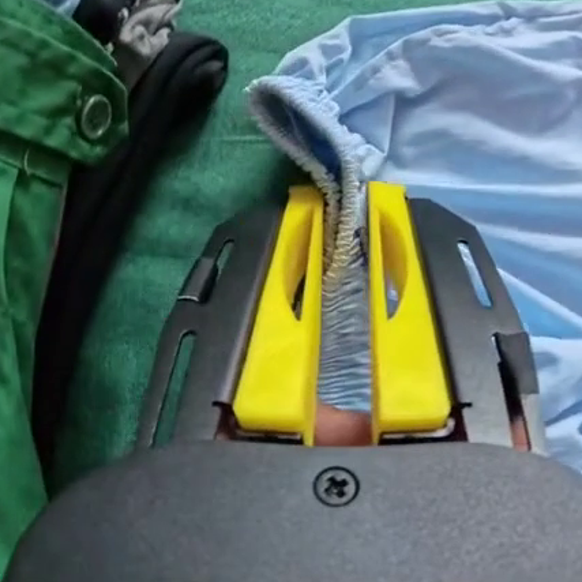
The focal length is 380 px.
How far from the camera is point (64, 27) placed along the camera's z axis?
0.525 ft

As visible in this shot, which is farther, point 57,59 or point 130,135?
point 130,135

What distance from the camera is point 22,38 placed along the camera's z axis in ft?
0.470

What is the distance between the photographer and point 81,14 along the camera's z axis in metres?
0.178

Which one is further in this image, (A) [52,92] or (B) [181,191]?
(B) [181,191]

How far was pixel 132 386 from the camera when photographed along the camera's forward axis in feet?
1.023

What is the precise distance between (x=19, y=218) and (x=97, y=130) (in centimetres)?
7.3

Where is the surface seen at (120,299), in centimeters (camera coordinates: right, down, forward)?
(-14.4, 1.2, 31.6)

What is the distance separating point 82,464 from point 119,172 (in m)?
0.257

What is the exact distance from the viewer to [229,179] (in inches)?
11.93

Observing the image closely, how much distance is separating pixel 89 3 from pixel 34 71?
0.224ft

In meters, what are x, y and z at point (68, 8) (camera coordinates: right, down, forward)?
(-0.141, -0.153, 0.168)

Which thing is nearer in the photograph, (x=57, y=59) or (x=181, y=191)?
(x=57, y=59)

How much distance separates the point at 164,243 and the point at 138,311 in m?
0.060

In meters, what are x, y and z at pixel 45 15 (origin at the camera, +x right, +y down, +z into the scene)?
(-0.140, -0.134, 0.149)

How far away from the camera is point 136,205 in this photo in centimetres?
31.5

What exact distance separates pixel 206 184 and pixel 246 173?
0.112ft

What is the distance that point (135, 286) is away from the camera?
31.5 cm

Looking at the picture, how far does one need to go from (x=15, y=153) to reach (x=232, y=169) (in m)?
0.171

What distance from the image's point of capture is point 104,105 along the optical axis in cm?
20.4

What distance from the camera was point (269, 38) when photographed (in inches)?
12.13
